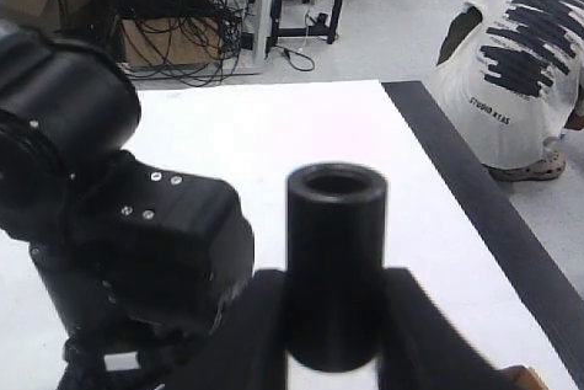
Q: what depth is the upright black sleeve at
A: I'd say 0.100 meters.
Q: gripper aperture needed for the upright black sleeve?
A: Something like 0.017 meters.
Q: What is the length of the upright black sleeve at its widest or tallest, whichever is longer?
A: Roughly 0.037 meters at its longest.
